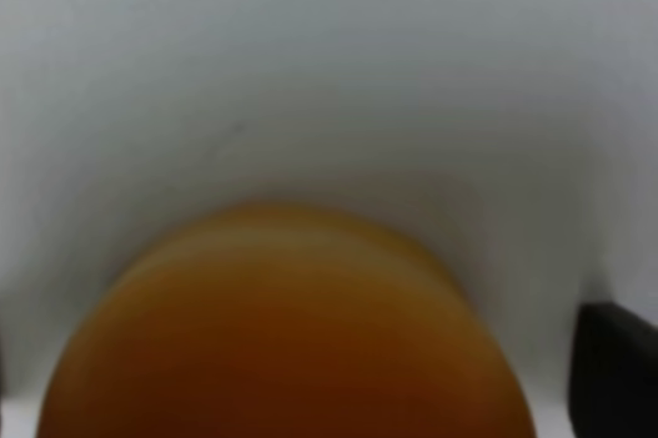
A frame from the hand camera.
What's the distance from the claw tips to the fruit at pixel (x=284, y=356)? approx. 3.2 centimeters
